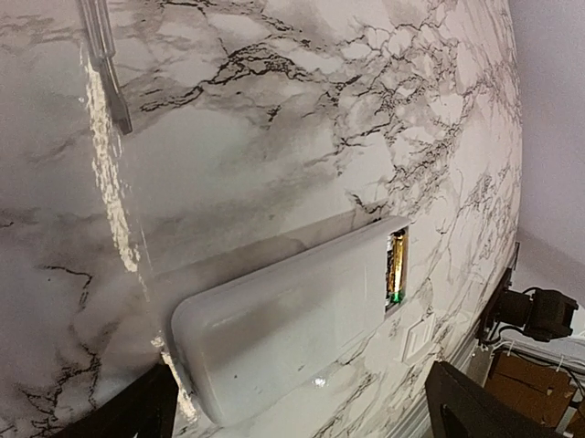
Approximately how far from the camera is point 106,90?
0.069 metres

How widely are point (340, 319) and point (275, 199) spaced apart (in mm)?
58

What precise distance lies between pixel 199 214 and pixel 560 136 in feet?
2.316

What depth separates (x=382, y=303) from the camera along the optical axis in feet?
0.495

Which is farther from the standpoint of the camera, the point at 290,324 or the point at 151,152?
the point at 290,324

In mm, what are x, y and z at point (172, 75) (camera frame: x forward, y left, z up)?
(81, 39, 46)

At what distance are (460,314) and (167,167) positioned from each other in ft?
1.156

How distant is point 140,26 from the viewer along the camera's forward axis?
0.231 feet

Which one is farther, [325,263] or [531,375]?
[531,375]

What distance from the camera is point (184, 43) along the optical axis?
0.266 feet

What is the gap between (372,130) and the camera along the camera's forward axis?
0.150m

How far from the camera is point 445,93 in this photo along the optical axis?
207 millimetres

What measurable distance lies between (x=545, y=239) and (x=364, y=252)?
686 millimetres

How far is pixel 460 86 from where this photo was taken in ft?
0.747

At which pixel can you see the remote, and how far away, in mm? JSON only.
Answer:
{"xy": [292, 319], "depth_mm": 108}

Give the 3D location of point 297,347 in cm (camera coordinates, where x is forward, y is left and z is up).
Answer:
(11.1, 0.0, -4.6)

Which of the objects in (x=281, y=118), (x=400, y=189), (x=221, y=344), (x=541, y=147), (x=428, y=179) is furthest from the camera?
(x=541, y=147)

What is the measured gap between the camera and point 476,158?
27.6 cm
